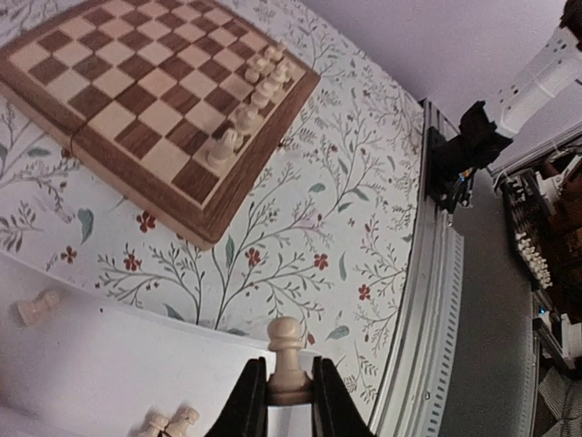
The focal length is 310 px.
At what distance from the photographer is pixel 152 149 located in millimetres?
228

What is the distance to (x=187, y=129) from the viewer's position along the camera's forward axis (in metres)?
0.252

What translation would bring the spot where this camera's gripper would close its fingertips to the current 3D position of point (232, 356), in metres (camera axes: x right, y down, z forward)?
(-0.044, 0.059, 0.129)

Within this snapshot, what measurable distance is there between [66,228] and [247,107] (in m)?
0.191

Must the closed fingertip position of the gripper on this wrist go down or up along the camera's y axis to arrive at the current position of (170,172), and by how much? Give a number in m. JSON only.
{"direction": "up", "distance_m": 0.084}

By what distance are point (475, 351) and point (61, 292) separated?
523 millimetres

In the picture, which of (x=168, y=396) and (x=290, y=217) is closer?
(x=168, y=396)

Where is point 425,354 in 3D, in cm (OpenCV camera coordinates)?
(16.8, 17.3, 33.1)

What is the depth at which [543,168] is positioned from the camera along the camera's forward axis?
1094mm

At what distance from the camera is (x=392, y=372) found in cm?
29.6

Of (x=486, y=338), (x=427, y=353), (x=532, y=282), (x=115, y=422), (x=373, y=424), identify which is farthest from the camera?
(x=532, y=282)

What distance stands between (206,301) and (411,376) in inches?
9.84

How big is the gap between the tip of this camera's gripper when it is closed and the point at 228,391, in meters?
0.150

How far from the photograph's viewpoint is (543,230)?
85.7cm

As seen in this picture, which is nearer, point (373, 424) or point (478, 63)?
point (373, 424)

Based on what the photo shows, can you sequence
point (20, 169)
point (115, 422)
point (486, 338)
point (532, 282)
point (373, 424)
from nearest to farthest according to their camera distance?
point (115, 422) → point (20, 169) → point (373, 424) → point (486, 338) → point (532, 282)

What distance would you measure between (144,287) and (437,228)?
41.5cm

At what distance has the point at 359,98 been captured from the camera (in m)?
0.472

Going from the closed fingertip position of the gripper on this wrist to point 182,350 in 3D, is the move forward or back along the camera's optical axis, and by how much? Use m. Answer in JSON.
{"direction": "forward", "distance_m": 0.111}

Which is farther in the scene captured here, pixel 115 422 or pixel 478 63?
pixel 478 63

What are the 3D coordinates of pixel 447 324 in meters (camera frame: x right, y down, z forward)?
(0.221, 0.153, 0.373)

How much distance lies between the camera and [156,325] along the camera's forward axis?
0.203m

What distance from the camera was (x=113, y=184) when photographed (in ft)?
0.717

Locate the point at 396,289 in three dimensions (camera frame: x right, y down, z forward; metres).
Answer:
(0.129, 0.089, 0.347)

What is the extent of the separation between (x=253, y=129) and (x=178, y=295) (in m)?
0.168

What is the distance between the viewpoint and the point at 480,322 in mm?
423

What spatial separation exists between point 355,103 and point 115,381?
1.525ft
